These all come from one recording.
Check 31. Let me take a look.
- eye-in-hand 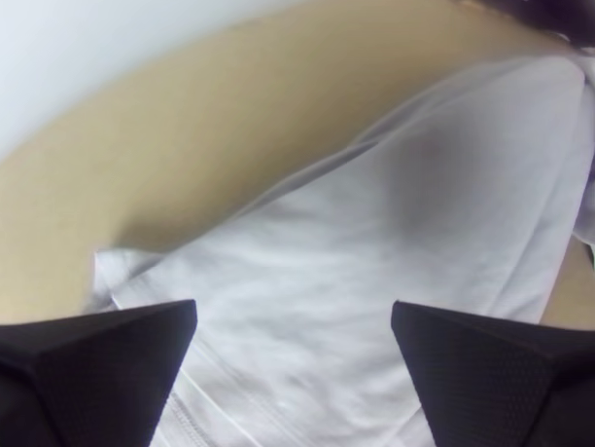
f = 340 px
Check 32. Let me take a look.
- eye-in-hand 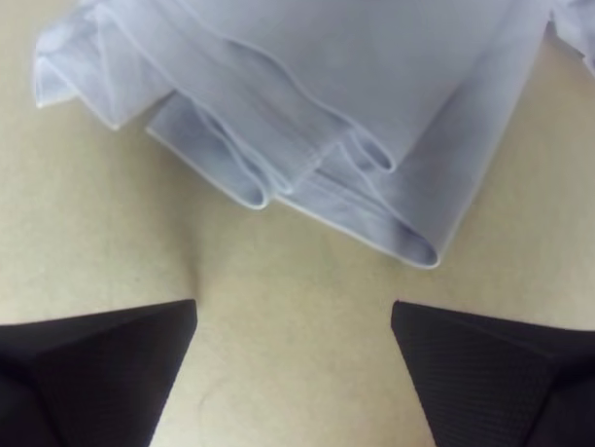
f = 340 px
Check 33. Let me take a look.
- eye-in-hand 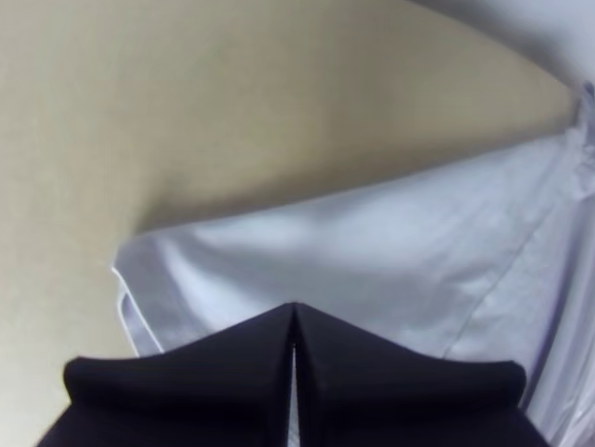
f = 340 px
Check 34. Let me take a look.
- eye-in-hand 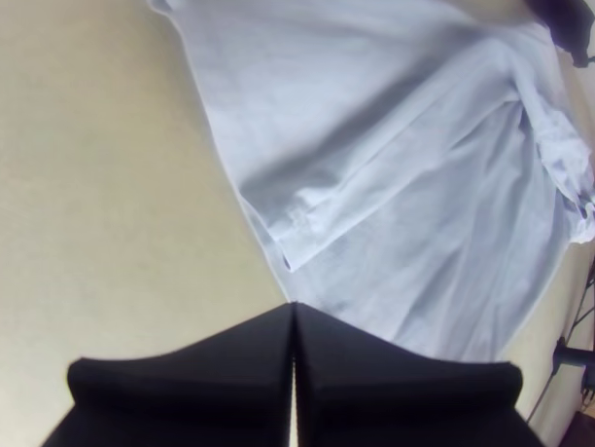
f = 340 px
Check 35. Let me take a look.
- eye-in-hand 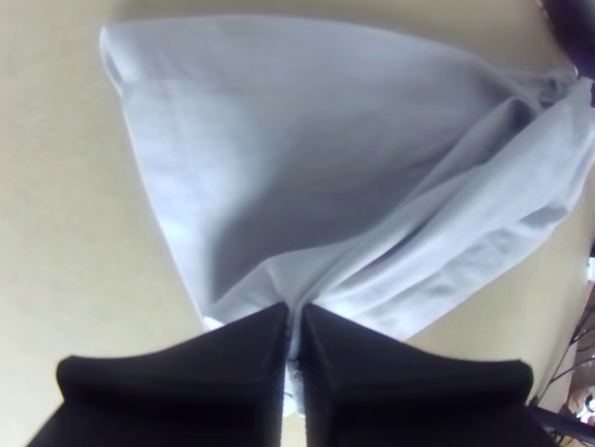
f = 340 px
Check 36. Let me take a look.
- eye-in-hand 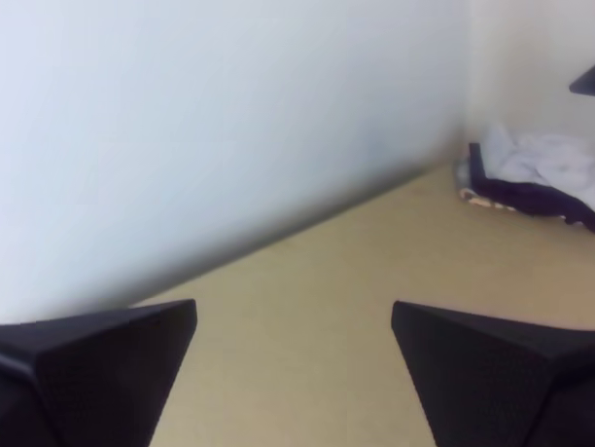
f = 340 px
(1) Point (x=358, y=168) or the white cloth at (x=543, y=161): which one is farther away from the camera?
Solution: point (x=358, y=168)
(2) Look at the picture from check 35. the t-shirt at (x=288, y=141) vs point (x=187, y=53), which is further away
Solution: the t-shirt at (x=288, y=141)
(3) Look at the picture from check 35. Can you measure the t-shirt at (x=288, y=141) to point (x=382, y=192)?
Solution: 63 mm
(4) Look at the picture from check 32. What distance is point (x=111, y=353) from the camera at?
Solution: 59 mm
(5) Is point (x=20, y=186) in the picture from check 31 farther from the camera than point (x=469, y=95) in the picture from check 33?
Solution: yep
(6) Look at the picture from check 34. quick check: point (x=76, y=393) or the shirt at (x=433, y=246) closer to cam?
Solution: point (x=76, y=393)
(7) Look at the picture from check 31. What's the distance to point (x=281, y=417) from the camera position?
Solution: 148 mm
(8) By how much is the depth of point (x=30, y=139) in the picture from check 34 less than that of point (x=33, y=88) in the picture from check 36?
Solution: 250 mm
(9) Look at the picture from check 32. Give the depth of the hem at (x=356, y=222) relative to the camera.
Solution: 138 mm
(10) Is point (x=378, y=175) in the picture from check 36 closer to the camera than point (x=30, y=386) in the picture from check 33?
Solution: nope
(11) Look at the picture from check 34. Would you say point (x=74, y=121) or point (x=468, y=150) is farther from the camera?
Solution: point (x=468, y=150)
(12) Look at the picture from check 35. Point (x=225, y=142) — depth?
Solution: 152 mm
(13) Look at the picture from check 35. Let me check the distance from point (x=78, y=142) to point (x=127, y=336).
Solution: 92 mm
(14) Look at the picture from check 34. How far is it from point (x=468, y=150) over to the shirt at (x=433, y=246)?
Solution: 92 mm
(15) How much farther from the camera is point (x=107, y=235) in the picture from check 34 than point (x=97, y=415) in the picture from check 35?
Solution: 111 mm
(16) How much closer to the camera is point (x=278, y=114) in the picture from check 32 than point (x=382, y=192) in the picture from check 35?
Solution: 51 mm
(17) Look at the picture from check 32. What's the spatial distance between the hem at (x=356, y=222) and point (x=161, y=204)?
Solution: 79 mm
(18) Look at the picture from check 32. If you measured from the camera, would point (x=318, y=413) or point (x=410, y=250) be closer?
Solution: point (x=318, y=413)
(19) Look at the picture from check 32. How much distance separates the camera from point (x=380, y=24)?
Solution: 153 mm
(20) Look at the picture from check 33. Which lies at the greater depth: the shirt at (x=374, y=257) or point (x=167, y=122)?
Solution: the shirt at (x=374, y=257)
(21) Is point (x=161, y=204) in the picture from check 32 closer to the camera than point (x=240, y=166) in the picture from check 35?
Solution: yep
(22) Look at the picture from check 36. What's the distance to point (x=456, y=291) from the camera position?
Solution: 414 mm
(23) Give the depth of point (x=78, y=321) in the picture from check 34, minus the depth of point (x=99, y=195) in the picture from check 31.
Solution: -102 mm
